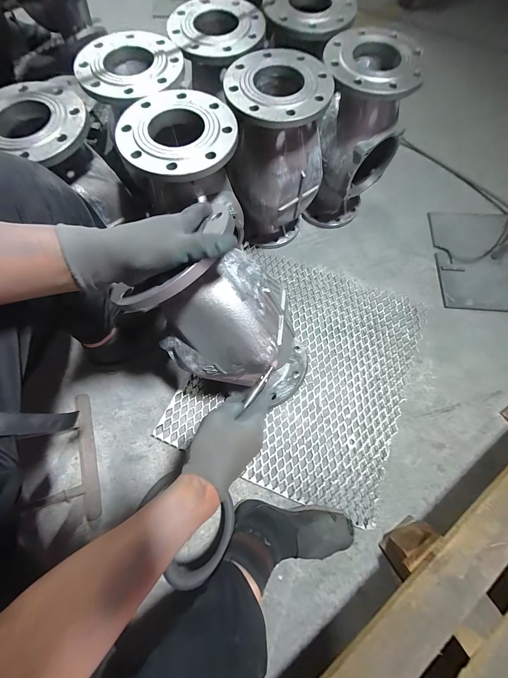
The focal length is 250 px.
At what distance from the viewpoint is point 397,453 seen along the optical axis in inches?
24.44

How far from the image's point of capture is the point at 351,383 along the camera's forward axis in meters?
0.674

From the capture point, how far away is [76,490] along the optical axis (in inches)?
22.63

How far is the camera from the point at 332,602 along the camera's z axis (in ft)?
1.774

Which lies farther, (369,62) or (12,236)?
(369,62)

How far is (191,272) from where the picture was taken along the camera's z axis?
296 mm

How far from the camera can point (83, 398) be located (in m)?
0.652

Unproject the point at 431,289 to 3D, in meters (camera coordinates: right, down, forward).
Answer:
(0.540, -0.150, 0.754)

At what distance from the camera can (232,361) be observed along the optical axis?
0.420m

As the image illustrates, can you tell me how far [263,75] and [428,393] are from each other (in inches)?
32.66

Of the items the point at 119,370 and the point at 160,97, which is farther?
the point at 119,370

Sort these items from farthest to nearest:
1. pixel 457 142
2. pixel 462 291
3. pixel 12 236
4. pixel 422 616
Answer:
pixel 457 142, pixel 462 291, pixel 422 616, pixel 12 236

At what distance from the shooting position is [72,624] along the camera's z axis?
0.675 ft

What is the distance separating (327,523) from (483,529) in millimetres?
286

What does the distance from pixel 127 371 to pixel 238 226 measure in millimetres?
482

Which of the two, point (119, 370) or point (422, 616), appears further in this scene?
point (119, 370)

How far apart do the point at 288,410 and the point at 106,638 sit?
49.9cm

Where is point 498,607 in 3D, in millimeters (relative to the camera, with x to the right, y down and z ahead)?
(449, 494, 455)

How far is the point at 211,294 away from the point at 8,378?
0.967 ft

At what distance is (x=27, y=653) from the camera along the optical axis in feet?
0.631

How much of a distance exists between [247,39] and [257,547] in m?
1.050

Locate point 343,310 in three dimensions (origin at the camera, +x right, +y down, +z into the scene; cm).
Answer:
(26.6, -8.4, 73.4)

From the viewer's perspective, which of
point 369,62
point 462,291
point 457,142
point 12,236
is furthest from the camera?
point 457,142
